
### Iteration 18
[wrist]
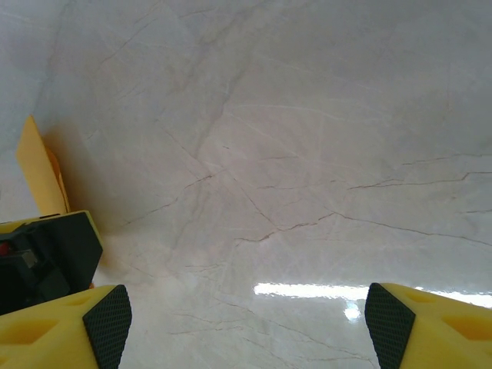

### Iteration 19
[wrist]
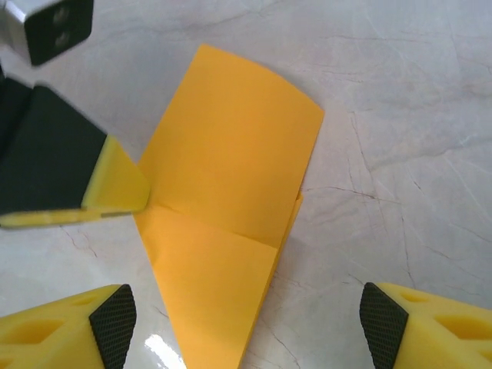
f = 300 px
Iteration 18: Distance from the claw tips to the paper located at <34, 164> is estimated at 11 inches.
